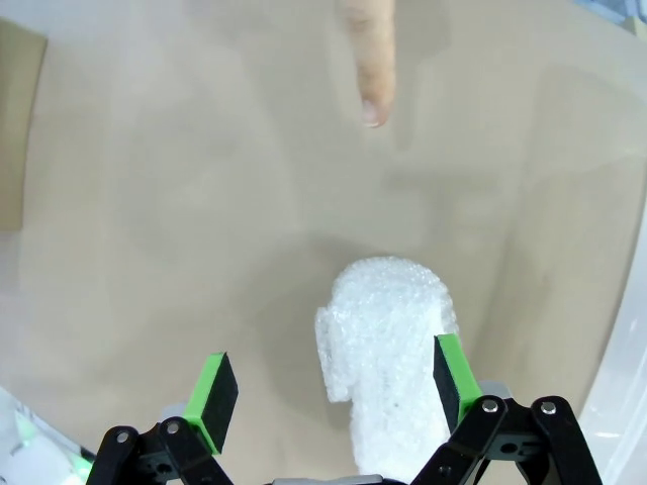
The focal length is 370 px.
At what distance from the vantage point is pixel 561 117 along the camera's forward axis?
0.802 ft

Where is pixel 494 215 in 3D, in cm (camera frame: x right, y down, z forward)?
(12.8, -2.5, 25.9)

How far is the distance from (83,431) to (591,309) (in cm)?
54.6

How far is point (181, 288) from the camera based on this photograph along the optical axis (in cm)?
29.5

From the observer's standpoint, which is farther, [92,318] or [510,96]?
[92,318]

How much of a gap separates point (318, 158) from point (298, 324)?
0.130 meters

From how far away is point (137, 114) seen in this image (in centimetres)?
29.0

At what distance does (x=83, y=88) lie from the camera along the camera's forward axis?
0.297 m

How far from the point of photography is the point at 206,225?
0.288 m

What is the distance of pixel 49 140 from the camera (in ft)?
1.006

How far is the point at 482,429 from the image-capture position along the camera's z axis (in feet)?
0.273

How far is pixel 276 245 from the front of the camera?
28.2cm

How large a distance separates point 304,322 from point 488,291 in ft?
0.478

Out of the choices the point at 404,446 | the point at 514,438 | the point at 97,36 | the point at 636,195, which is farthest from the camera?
the point at 97,36

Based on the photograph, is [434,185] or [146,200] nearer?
[434,185]

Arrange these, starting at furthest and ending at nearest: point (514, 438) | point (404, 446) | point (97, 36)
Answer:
1. point (97, 36)
2. point (404, 446)
3. point (514, 438)

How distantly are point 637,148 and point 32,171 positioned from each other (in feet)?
2.014

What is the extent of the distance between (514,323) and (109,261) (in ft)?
1.175

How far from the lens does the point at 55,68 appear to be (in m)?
0.302

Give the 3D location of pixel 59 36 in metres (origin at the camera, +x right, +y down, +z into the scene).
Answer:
(-0.318, -0.252, 0.299)

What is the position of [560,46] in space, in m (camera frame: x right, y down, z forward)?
(0.204, -0.175, 0.238)

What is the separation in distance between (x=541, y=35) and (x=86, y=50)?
44.9 cm

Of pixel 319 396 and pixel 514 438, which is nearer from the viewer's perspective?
pixel 514 438
